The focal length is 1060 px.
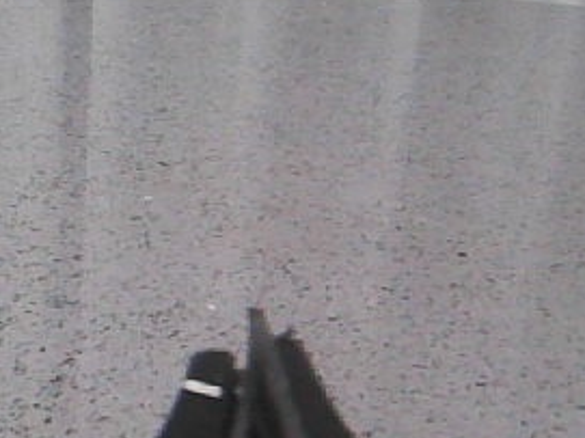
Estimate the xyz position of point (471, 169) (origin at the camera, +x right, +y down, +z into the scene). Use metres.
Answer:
(0.077, -0.022, 0.460)

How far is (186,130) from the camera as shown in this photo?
465mm

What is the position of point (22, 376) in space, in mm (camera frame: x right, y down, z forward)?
(-73, 43, 290)

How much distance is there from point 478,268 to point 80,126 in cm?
18.4

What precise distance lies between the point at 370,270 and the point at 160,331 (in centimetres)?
8.3

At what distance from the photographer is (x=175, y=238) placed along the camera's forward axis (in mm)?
371

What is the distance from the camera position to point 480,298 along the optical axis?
35.9cm

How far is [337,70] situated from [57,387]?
1.060 ft

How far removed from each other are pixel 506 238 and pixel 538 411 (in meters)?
0.108

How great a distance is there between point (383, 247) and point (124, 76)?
197 mm

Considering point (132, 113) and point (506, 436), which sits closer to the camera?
point (506, 436)

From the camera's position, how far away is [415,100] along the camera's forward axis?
1.759 ft

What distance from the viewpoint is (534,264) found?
1.267ft

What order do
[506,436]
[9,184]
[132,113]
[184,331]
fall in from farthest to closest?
1. [132,113]
2. [9,184]
3. [184,331]
4. [506,436]

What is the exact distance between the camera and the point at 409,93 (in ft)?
1.790

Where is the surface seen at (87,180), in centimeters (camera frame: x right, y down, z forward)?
(-7.9, -1.5, 40.7)

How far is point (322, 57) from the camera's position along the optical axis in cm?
59.0

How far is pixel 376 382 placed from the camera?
307 millimetres

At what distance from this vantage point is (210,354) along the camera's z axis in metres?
0.112

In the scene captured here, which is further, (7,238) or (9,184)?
(9,184)

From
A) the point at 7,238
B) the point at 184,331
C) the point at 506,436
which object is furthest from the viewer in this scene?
the point at 7,238

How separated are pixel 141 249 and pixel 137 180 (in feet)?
0.188

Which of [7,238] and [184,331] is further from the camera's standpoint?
[7,238]
